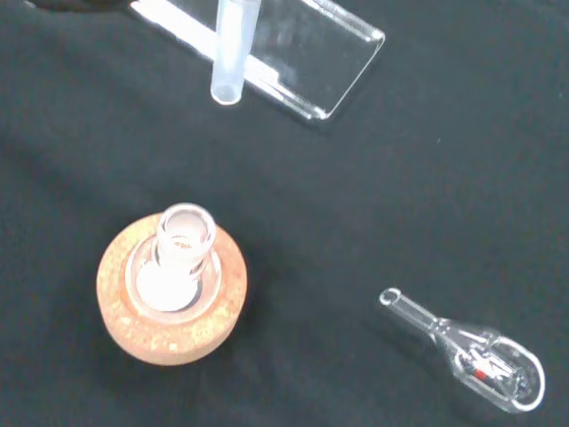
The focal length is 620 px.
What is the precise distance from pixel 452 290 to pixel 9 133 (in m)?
0.294

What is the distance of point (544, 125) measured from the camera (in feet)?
1.556

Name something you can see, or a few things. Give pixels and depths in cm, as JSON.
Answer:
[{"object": "flask", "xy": [186, 244], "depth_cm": 29.9}, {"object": "stand", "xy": [310, 51], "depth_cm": 46.1}]

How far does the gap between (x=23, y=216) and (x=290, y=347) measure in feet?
0.565

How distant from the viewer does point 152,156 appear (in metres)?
0.398

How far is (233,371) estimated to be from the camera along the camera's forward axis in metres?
0.350

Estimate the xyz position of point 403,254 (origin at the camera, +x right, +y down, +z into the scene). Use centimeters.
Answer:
(7.8, 2.7, 40.3)

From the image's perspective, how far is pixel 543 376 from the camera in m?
0.383

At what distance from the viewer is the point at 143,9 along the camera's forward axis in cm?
44.8

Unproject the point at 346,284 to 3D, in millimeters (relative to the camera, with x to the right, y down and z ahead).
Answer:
(39, 44, 386)

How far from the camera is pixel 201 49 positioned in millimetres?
442

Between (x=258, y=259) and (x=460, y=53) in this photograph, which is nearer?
(x=258, y=259)

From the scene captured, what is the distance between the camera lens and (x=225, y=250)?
0.357m

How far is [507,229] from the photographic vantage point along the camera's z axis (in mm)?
427

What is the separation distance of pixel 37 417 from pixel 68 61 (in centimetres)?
22.7

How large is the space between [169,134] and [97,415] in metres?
0.177

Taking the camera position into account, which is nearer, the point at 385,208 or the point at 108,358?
the point at 108,358

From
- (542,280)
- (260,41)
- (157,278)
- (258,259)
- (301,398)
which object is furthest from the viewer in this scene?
(260,41)
